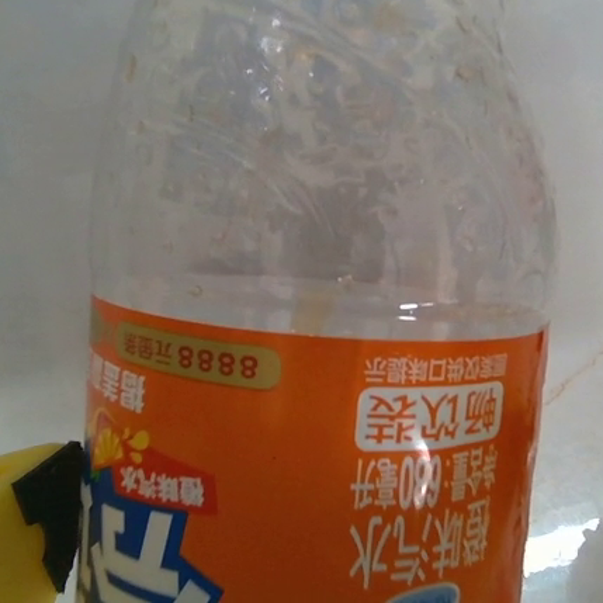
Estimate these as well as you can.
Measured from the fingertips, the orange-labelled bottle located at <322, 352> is 0.04 m away.
